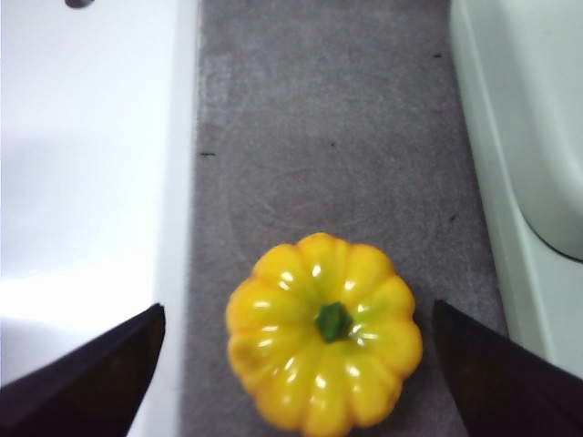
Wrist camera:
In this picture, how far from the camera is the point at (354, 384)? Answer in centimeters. 13.5 cm
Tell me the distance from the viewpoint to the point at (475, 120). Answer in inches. 7.8 in
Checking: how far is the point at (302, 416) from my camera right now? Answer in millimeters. 132 mm
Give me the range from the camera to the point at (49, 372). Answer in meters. 0.083 m
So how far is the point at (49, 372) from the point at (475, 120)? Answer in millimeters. 193 mm
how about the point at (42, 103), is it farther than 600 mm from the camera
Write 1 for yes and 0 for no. 0
